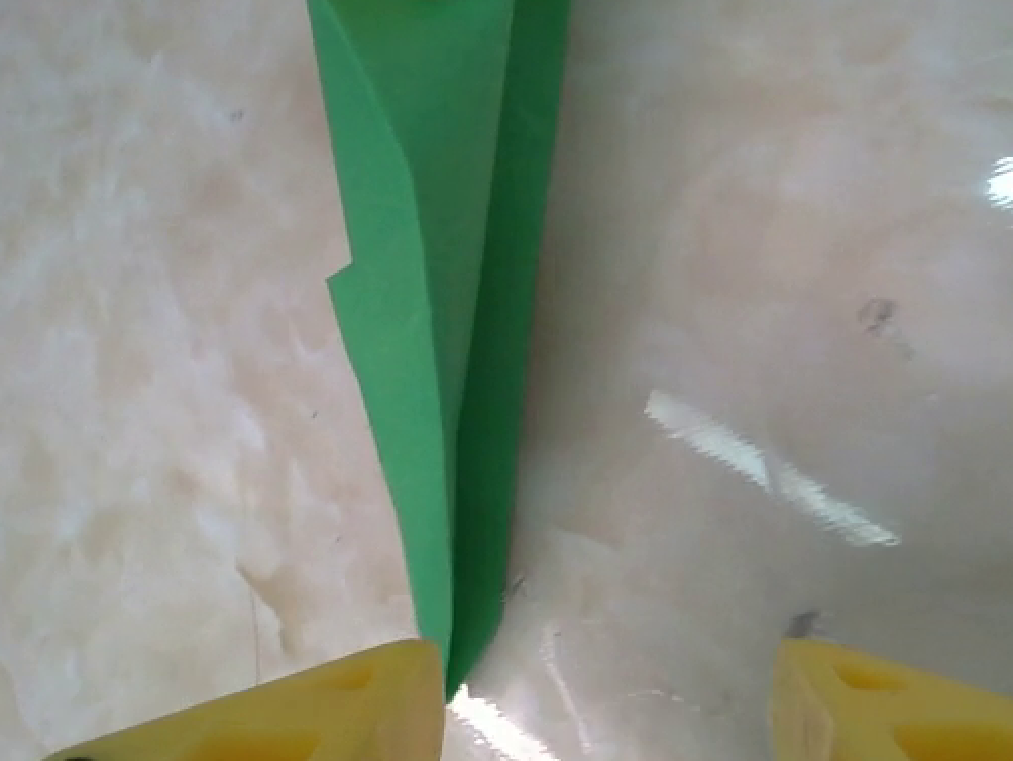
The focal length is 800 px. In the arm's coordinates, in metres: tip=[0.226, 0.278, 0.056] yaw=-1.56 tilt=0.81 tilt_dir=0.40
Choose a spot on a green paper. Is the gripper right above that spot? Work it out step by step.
Green paper: at (438, 87)
Spot straight below the gripper: (707, 655)
Offset right in the picture ≈ -0.018 m
Offset up in the picture ≈ 0.075 m
Picture right, in the arm's axes = (cos(yaw), sin(yaw)) = (cos(-1.56), sin(-1.56)) = (0.011, -1.000)
Picture up, in the arm's axes = (-sin(yaw), cos(yaw)) = (1.000, 0.011)
Move = offset right × picture right + offset up × picture up = -0.018 × (0.011, -1.000) + 0.075 × (1.000, 0.011) = (0.075, 0.019) m
Target = tip + move = (0.226, 0.278) + (0.075, 0.019) = (0.301, 0.297) m
Length of the move = √(0.075² + 0.019²) = 0.077 m
Lined up (within 0.02 m)? 0.077 ≥ 0.02, so no
